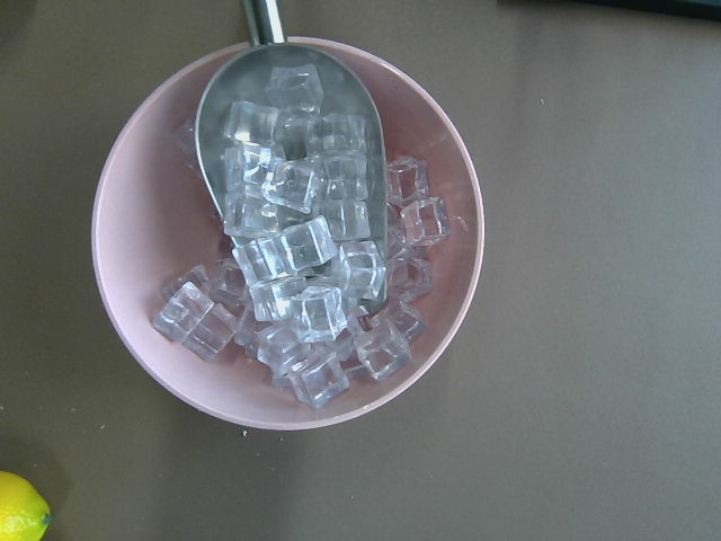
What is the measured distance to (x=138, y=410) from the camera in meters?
0.358

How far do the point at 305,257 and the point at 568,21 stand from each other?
0.257 m

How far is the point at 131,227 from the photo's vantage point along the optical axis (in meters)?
0.287

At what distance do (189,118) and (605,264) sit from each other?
28.0cm

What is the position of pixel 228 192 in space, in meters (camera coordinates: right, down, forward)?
(-0.071, -0.041, 0.276)

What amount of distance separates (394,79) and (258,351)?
0.162 meters

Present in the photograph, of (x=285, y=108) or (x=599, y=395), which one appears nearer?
(x=285, y=108)

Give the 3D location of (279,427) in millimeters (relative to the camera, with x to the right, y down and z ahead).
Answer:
(-41, 79, 258)

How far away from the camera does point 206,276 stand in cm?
31.6

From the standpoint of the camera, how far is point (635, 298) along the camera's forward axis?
350 millimetres

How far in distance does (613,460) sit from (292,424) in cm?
22.5

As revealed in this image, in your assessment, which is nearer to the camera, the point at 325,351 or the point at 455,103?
the point at 325,351

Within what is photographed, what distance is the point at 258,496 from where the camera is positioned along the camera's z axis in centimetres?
35.3

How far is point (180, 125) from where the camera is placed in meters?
0.294

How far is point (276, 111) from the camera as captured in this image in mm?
274

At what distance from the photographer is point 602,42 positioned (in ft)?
1.181

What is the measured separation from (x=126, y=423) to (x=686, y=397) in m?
0.379

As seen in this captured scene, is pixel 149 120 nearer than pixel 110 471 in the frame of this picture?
Yes

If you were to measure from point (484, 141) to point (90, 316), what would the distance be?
299 mm

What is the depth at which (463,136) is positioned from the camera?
35.9cm

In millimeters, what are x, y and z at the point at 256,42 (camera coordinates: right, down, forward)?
(-51, -109, 251)
